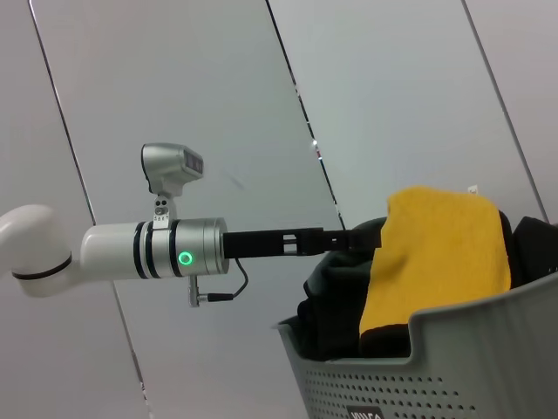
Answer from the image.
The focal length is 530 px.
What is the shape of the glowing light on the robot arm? The glowing light is shaped like a ring.
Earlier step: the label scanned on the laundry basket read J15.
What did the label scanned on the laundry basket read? J15
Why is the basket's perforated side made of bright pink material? It is not pink; it is grey.
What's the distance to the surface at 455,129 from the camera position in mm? 687
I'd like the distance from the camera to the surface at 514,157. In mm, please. 627
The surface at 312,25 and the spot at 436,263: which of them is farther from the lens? surface at 312,25
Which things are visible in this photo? A robot arm, a basket, yellow and black fabric, and a panelled wall.
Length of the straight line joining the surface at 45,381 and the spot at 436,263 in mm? 557
